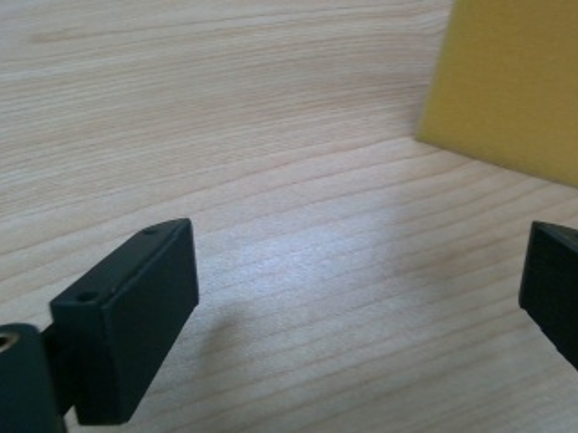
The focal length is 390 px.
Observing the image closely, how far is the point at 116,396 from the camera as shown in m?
0.065

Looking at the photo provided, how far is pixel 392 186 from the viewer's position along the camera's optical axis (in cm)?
13.0

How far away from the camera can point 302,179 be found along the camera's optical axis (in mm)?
134

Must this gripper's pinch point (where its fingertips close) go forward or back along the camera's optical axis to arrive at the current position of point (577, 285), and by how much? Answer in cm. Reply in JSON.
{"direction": "back", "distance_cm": 4.1}

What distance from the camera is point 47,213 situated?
0.133 metres

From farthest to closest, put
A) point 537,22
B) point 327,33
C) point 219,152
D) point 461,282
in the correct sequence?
point 327,33, point 219,152, point 461,282, point 537,22

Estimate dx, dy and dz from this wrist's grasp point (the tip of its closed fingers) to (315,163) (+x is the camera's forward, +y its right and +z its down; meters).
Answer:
(0.024, -0.010, -0.026)

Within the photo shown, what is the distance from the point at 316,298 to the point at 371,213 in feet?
0.109

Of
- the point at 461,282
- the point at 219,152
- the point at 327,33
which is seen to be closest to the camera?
the point at 461,282

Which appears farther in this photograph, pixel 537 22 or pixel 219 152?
pixel 219 152

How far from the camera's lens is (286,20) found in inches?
6.97

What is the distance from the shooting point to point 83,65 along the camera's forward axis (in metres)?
0.168

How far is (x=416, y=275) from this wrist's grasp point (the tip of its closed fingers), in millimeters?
21

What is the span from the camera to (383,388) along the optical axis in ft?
0.326

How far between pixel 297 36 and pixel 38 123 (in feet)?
0.352

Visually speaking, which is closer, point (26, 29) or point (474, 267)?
point (474, 267)

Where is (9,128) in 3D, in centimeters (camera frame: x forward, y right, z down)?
(15.2, -10.2, -3.2)

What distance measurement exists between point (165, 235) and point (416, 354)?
0.233 ft

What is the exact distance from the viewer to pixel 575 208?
12.1 centimetres

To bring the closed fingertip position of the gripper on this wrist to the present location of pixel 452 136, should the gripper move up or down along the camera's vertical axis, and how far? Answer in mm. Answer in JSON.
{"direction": "up", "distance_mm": 35}

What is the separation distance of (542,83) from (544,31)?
0.016m

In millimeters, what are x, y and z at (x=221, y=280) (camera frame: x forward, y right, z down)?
(117, -20, 19)

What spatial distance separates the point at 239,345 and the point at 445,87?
0.316 ft

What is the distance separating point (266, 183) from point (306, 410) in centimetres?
7.1

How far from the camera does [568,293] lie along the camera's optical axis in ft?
0.243

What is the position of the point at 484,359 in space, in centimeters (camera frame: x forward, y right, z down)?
(10.1, 5.3, 3.9)
